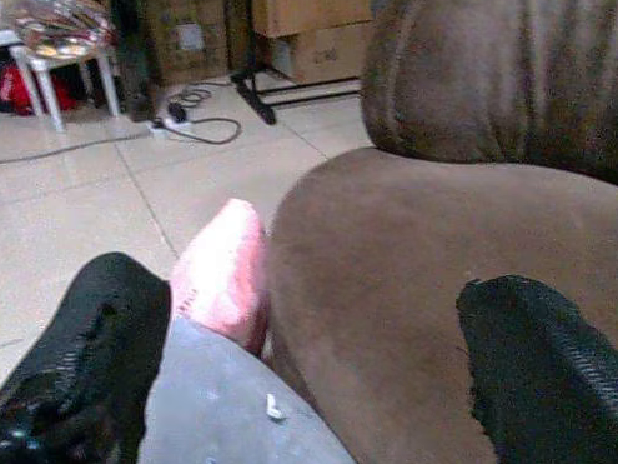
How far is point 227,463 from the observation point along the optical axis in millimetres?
397

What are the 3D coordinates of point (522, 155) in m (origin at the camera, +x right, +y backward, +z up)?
(0.301, -0.742, 0.107)

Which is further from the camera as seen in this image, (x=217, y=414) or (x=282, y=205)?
(x=282, y=205)

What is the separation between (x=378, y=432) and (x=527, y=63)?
1.726 ft

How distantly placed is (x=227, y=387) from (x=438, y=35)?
0.509m

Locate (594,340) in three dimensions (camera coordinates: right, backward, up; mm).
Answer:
(41, -76, -16)

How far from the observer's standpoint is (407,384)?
41.0 cm

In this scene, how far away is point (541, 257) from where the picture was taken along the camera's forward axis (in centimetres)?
51.9

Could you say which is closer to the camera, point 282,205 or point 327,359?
point 327,359

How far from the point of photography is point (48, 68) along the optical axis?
158.7 centimetres

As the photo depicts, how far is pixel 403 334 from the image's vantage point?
0.445 meters

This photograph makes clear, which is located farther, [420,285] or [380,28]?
[380,28]

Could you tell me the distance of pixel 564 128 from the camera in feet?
2.330

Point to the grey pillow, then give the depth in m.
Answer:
(240, 460), 0.391 m

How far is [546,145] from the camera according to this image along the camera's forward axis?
728 mm

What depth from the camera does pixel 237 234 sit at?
679mm

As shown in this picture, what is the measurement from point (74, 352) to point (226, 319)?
480 millimetres

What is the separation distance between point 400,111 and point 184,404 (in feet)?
1.564
